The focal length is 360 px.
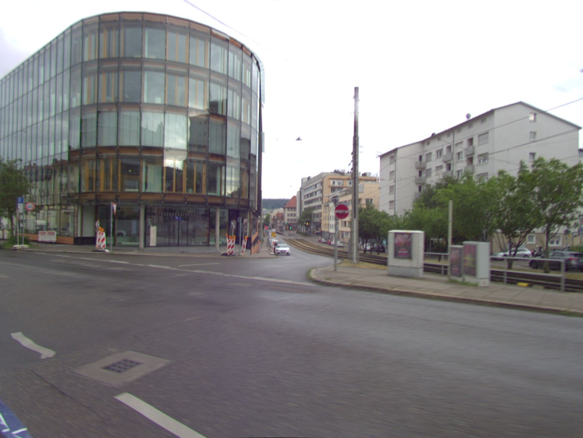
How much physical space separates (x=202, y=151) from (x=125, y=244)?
10871 mm

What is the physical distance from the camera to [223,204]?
2899 cm

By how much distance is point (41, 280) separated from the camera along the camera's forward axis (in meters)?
10.5

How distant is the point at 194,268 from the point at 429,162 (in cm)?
5960

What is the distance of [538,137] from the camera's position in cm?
5099

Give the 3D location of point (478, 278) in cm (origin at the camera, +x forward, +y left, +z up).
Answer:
(1081, -543, -169)

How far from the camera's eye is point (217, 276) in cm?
1170

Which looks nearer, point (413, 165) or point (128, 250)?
point (128, 250)

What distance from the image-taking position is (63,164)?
92.9 ft

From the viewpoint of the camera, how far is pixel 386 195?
235ft

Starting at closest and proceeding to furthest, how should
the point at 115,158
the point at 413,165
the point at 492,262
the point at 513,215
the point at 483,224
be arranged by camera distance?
1. the point at 492,262
2. the point at 513,215
3. the point at 115,158
4. the point at 483,224
5. the point at 413,165

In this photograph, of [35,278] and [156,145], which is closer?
[35,278]

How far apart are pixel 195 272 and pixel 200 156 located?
53.5 feet

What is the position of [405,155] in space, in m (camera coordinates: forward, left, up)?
(67.68, -20.91, 11.38)

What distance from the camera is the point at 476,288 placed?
10009mm

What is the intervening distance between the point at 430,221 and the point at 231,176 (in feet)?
62.7

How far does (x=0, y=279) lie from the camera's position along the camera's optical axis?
10705 millimetres

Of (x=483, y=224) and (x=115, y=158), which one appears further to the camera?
(x=483, y=224)

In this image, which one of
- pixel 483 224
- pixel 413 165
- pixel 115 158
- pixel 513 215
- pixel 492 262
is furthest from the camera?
pixel 413 165

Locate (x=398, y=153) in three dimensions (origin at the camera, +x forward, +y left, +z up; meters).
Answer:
(67.37, -19.50, 11.68)

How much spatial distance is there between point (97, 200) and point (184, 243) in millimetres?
9888

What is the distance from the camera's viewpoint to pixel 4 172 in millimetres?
25407

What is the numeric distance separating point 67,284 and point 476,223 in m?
25.9
